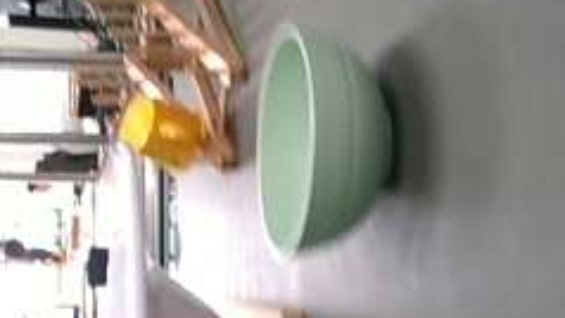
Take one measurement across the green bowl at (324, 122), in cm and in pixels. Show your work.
Physical span ≈ 11.1 cm
Edges: (324, 39), (324, 243)
Span in the image = 243 - 39 = 204 px
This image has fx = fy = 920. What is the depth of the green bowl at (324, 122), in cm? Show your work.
Depth = focal length × physical span / span in the image = 920 × 11.1 / 204 = 50.1 cm
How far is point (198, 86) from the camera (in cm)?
103.5
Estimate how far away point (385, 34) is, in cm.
52.7
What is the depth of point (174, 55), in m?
1.137
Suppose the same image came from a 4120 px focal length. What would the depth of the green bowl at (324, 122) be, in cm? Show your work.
Depth = focal length × physical span / span in the image = 4120 × 11.1 / 204 = 224.2 cm
